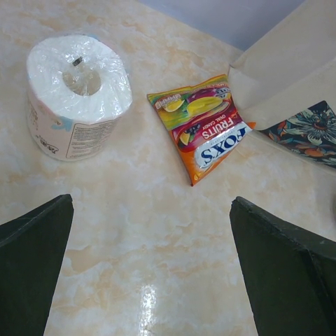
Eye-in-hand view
Is the wrapped paper roll located at x=77, y=95 left or right of the gripper, and by how much?
(A) left 2.8 in (B) right 2.8 in
Answer: A
what's the side-to-side gap from the fingers to the tote bag located at x=312, y=91
(A) left 8.7 in (B) right 8.7 in
Answer: B
Tell me the along-axis distance from the gripper's tips to the tote bag located at x=312, y=91.
(A) 14.4 in (B) 9.3 in (C) 22.1 in
Answer: B
how far forward must the claw go to be level with the wrapped paper roll located at x=77, y=95
(A) 19.7 in (B) 3.0 in (C) 5.6 in (D) 10.5 in
Answer: C
How much reach is still needed along the approach axis to get level with the candy packet located at x=203, y=126?
(A) 2.1 in (B) 17.1 in (C) 4.2 in (D) 8.4 in
Answer: D
left or right to line up w/ the candy packet located at x=203, y=126?
(A) right (B) left
Answer: A
